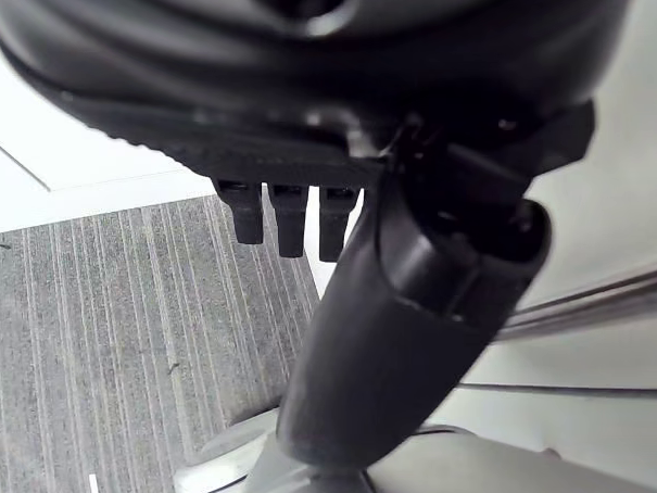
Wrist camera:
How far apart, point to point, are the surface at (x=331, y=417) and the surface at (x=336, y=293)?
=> About 30 mm
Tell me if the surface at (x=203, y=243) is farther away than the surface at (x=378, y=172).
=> Yes
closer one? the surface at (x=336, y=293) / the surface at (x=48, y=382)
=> The surface at (x=336, y=293)
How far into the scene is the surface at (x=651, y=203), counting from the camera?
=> About 92 mm
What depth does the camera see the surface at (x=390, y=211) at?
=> About 50 mm
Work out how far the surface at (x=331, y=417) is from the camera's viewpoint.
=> About 71 mm
